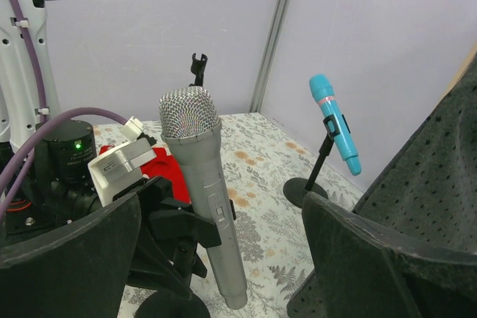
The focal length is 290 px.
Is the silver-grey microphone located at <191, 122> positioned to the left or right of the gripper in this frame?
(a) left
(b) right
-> a
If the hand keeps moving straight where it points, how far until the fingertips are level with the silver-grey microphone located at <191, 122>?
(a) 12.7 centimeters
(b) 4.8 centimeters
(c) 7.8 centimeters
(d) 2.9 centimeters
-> c
